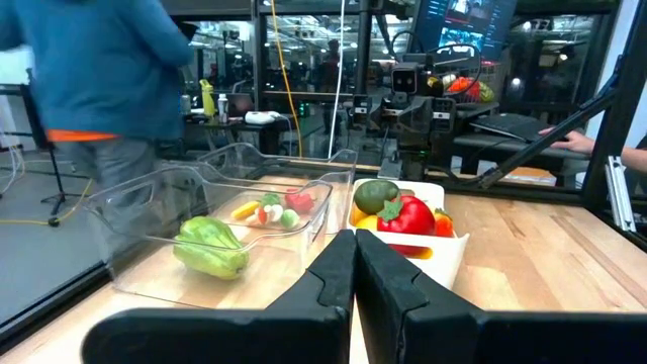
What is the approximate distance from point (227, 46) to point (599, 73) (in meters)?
3.46

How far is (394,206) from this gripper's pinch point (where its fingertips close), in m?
0.28

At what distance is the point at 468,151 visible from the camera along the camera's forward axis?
100.2 cm

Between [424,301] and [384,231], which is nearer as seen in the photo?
[424,301]

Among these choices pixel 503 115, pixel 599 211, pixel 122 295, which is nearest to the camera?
pixel 122 295

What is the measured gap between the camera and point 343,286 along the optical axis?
68mm

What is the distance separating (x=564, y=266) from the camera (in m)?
0.45

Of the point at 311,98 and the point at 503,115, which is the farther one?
the point at 311,98

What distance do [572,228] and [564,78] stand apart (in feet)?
10.33

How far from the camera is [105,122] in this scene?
0.97 meters

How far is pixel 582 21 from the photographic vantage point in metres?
2.78

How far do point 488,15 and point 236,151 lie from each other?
114.3cm

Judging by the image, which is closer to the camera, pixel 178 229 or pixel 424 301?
pixel 424 301

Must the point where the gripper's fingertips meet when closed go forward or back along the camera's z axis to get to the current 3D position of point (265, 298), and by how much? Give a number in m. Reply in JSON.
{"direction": "forward", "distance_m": 0.256}

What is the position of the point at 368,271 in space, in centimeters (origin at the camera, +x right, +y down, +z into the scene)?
(1.0, 2.1, 8.2)

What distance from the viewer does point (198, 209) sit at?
566 millimetres

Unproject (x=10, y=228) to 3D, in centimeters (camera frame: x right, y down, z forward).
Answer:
(-226.1, 30.4, 232.2)

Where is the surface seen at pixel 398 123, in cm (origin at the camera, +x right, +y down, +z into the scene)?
(12.0, -10.3, 54.5)

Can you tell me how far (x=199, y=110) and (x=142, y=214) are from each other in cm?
209.7

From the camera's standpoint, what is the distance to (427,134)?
0.58m

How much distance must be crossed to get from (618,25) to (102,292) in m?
3.70

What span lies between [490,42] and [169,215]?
1.35m

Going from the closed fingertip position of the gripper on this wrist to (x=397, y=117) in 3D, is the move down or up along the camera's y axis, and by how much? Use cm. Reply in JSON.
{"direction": "up", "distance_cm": 13.3}

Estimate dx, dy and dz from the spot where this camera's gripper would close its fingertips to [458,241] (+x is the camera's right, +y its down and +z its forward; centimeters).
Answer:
(13.0, 4.0, 23.8)

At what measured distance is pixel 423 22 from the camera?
102.6 cm

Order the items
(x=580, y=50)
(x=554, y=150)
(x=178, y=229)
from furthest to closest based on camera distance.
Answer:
(x=580, y=50) → (x=554, y=150) → (x=178, y=229)

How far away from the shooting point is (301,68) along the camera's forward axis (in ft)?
11.11
